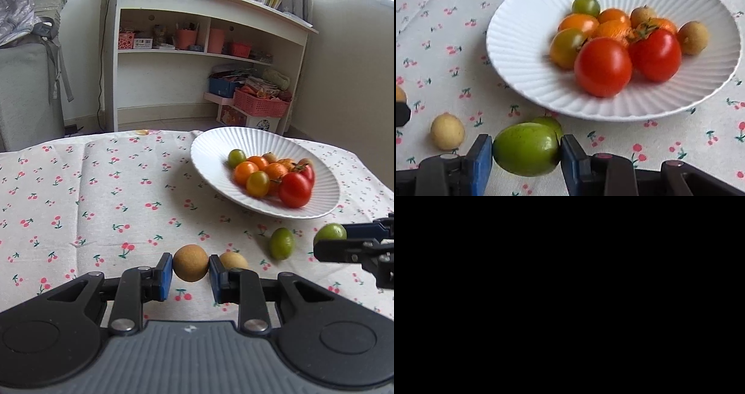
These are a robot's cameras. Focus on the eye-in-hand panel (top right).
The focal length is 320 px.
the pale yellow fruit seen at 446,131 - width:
27 mm
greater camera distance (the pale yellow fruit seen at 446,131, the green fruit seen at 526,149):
the pale yellow fruit
